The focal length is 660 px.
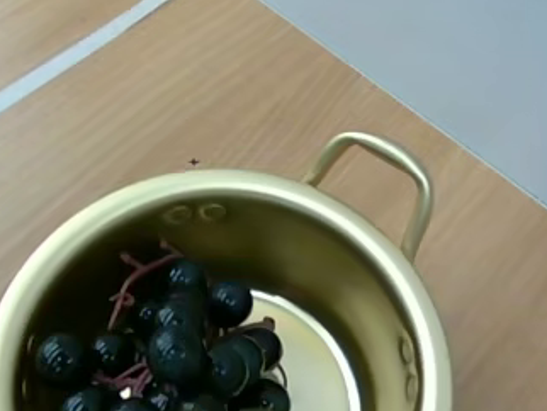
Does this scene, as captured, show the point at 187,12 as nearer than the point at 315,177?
No

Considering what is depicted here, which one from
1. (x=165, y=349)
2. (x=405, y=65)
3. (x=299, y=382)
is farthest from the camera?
(x=405, y=65)

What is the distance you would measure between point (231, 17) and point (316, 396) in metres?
0.245

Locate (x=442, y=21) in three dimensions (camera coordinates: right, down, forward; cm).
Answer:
(10.1, -10.9, 39.7)

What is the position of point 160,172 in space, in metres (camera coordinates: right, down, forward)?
(-0.060, -0.017, 0.356)

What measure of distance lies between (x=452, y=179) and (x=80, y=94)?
214mm

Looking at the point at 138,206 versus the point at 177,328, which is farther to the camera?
the point at 138,206

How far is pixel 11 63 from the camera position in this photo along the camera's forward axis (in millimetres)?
389

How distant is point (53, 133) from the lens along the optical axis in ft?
1.198

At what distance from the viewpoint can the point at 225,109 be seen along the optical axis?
0.381 meters

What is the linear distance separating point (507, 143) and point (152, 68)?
208 mm

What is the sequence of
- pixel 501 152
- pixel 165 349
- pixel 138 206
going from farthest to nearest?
pixel 501 152 > pixel 138 206 > pixel 165 349

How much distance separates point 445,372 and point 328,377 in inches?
3.01

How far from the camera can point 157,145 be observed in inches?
14.35

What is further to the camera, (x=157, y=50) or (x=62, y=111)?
(x=157, y=50)

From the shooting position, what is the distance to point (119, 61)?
39.5 cm

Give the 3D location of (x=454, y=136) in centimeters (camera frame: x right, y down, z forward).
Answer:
(10.4, -3.9, 37.7)

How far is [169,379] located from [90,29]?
26.9 centimetres

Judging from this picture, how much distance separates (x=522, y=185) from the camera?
362 mm

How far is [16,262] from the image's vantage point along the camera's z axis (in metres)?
0.323

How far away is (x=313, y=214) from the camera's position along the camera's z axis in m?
0.259

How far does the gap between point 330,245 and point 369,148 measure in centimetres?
4.1

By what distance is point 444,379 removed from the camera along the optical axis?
0.734 feet
